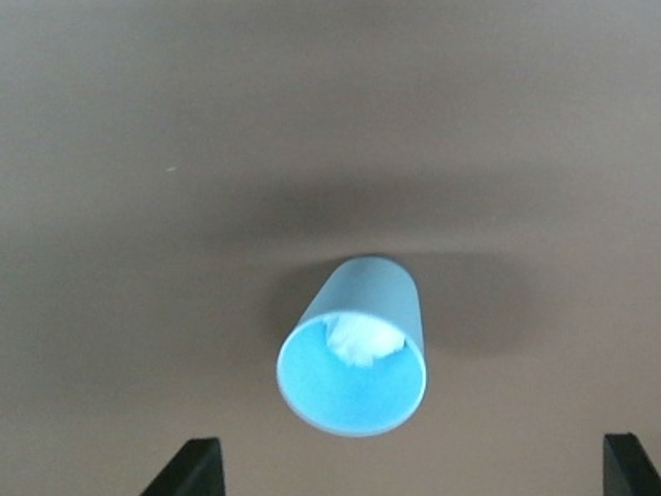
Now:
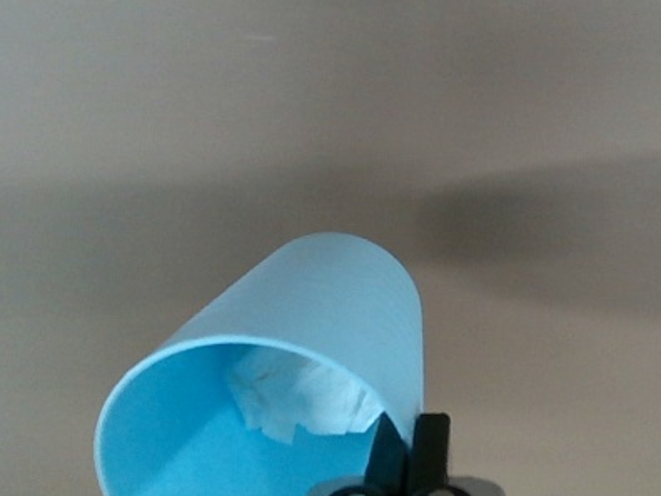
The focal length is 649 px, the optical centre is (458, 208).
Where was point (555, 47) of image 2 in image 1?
[358, 172]
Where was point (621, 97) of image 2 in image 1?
[401, 201]
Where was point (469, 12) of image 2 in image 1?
[305, 153]
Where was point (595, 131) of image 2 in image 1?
[387, 221]
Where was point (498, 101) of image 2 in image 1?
[326, 204]
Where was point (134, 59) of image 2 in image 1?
[82, 181]
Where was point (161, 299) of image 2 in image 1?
[91, 351]
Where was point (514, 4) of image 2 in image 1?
[332, 148]
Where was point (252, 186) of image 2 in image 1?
[165, 264]
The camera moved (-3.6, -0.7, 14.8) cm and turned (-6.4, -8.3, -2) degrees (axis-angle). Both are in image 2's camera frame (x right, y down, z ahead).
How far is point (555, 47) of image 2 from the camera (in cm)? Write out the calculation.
Same point in image 1: (358, 172)
Lens distortion: small
With the camera's turn undone = (358, 172) rotated by (6.4, 8.3, 2) degrees = (455, 97)
Disparity in x = 455 − 555 = -100 px
Pixels from centre = 455 − 458 = -3 px
Depth = (focal length × move right − pixels from centre × move ahead) / disparity = (649 × (-3.6) − (-3) × 14.8) / (-100) = (-2336.4 − (-44.4)) / (-100) = -2292 / (-100) = 22.9 cm
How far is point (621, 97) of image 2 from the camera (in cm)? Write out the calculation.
Same point in image 1: (401, 201)
Lens distortion: small
With the camera's turn undone = (401, 201) rotated by (6.4, 8.3, 2) degrees = (497, 128)
Disparity in x = 497 − 621 = -124 px
Pixels from centre = 497 − 458 = 39 px
Depth = (focal length × move right − pixels from centre × move ahead) / disparity = (649 × (-3.6) − 39 × 14.8) / (-124) = (-2336.4 − 577.2) / (-124) = -2913.6 / (-124) = 23.5 cm
